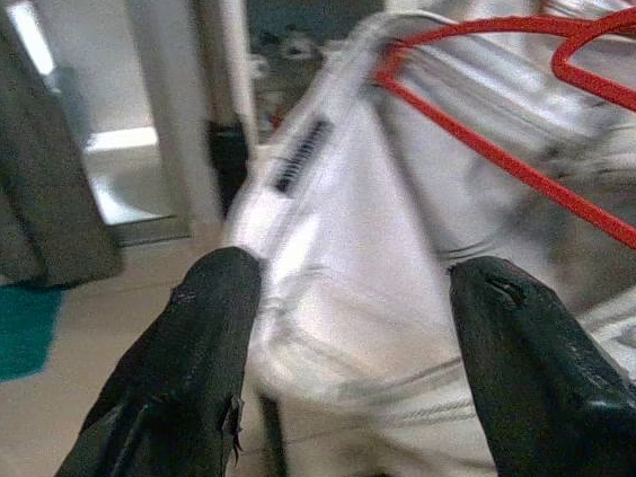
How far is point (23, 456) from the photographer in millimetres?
847

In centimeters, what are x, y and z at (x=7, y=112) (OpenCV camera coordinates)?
(-62.4, -25.4, 91.0)

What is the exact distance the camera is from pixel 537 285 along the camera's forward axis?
0.077m

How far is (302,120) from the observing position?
239 mm

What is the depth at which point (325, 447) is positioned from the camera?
0.873 metres

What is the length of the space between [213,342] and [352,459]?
88.5cm

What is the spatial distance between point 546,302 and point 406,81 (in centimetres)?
23.2

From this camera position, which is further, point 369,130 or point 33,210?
point 33,210

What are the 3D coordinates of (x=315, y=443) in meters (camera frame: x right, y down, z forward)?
(-0.005, 0.398, 0.876)

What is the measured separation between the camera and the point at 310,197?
0.225 m

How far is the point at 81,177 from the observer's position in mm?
1032

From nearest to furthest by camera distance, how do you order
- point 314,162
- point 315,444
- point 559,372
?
point 559,372 → point 314,162 → point 315,444

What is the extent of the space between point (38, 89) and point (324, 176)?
93.5cm

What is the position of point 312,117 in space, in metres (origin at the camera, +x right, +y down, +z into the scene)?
(-0.003, -0.064, 0.245)

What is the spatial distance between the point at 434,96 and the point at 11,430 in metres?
1.014

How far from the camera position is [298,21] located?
87.7 centimetres

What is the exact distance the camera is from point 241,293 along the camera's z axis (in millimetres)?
85

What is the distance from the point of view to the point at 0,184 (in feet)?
3.147

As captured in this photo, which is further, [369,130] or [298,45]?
[298,45]

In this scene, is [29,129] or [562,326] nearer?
[562,326]

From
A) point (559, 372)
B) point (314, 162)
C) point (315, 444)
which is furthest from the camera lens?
point (315, 444)

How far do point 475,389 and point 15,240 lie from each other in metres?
1.155

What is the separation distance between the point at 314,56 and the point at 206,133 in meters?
0.704
